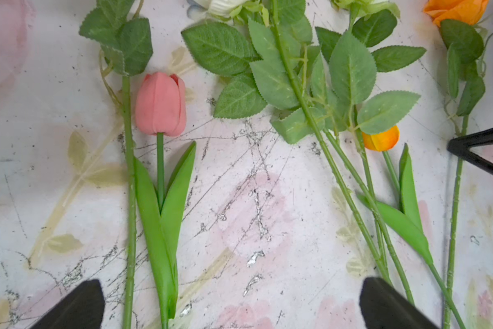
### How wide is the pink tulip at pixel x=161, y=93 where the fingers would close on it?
roughly 3.3 cm

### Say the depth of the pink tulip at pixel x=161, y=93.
roughly 19.0 cm

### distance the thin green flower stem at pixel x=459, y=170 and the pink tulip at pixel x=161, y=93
roughly 36.6 cm

